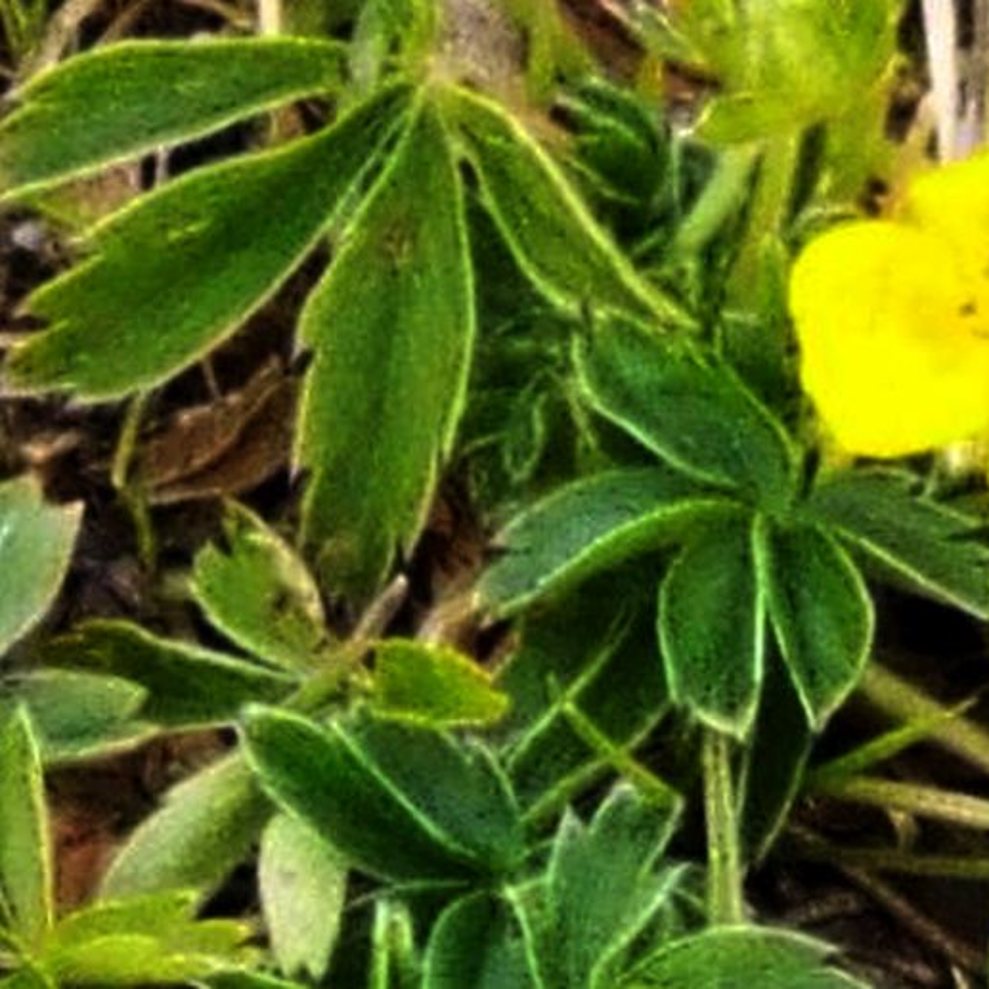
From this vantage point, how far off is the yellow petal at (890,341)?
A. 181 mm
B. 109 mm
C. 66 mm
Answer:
A.
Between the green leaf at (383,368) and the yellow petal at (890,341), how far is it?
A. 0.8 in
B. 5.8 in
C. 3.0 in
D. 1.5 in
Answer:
A.
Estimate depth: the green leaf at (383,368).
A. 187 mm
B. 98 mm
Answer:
A.
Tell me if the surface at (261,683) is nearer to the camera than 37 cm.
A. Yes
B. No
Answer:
A.
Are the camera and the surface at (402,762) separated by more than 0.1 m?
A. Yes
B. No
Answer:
A.
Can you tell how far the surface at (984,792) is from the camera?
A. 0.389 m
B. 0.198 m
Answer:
B.
